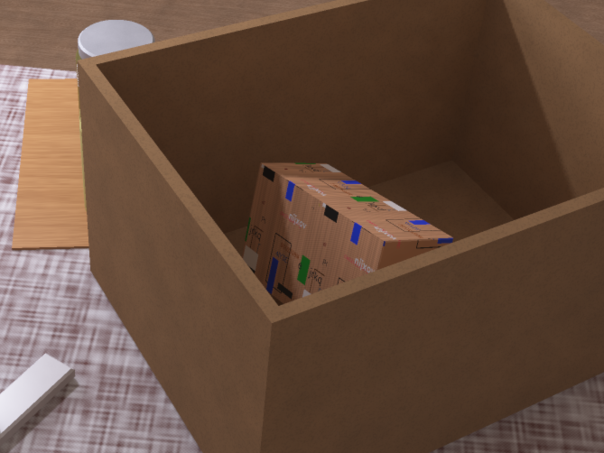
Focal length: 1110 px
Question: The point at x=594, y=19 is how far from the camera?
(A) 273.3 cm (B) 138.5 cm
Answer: (A) 273.3 cm

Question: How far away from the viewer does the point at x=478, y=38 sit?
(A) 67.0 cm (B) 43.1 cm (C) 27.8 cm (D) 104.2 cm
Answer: (D) 104.2 cm

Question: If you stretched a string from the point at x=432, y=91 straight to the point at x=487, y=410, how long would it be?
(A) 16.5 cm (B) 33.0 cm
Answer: (B) 33.0 cm

